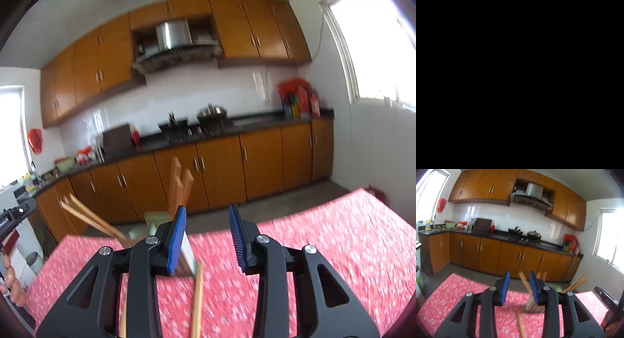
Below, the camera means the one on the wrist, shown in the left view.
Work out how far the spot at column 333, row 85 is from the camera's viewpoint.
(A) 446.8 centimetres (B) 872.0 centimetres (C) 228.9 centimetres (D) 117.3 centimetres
(D) 117.3 centimetres
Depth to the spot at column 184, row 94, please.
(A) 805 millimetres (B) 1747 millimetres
(B) 1747 millimetres
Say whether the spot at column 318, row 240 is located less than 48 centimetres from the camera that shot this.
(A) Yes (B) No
(A) Yes
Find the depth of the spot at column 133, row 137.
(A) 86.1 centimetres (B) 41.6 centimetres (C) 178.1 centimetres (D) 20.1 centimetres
(C) 178.1 centimetres
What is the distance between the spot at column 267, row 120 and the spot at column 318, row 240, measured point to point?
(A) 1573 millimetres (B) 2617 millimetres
(A) 1573 millimetres
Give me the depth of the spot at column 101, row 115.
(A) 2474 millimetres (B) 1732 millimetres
(B) 1732 millimetres
